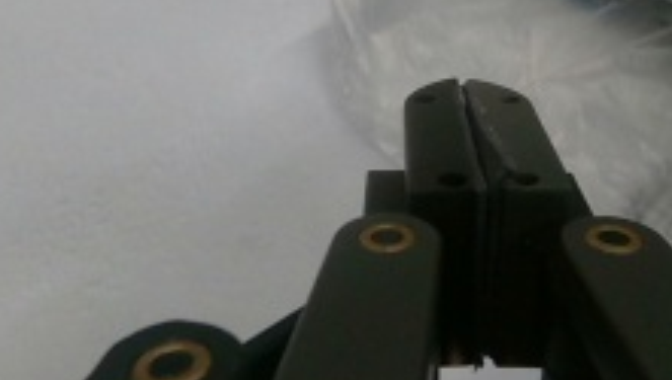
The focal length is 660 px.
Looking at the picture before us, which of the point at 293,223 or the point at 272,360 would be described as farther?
the point at 293,223

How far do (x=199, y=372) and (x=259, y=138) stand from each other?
142 millimetres

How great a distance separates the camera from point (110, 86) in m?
0.208

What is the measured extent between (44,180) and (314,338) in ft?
0.482

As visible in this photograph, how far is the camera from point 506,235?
0.082 meters

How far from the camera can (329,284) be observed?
71mm

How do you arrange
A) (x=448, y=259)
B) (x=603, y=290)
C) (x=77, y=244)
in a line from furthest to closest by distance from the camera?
1. (x=77, y=244)
2. (x=448, y=259)
3. (x=603, y=290)

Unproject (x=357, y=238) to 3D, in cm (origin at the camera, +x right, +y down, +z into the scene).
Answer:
(0.3, 0.6, 7.9)

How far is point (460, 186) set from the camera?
85mm

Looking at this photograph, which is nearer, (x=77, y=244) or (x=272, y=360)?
(x=272, y=360)

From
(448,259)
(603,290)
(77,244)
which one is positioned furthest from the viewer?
(77,244)

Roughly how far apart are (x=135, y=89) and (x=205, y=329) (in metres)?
0.154

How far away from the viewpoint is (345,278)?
0.072 metres

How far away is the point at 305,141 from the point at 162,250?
0.174ft

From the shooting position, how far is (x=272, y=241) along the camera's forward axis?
0.182m

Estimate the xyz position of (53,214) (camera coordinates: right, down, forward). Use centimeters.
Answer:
(-7.3, 0.6, 18.2)

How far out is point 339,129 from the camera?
8.15 inches

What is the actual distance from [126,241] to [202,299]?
0.026m

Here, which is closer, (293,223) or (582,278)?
(582,278)

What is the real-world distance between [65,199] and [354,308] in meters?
0.139

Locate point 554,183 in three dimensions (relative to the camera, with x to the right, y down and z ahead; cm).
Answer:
(2.8, -0.1, 8.2)

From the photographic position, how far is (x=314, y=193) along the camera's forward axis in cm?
19.2

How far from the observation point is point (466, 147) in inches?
3.70
